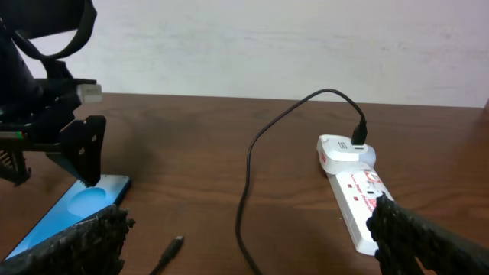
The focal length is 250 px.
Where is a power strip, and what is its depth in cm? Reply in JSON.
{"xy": [347, 160], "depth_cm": 32.6}
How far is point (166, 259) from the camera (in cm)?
25.0
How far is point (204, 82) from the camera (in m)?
0.600
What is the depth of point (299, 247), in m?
0.266
